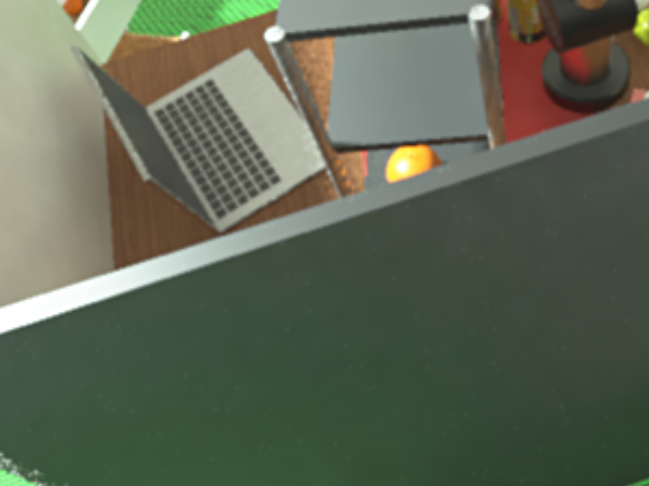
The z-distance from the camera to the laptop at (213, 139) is 4.5 ft.
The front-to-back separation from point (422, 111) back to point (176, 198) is 0.5 ft.
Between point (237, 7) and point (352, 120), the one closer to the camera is point (352, 120).
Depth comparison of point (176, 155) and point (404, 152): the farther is point (176, 155).
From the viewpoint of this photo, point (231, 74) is 4.7 ft away.
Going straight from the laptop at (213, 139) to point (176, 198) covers 0.7 ft.
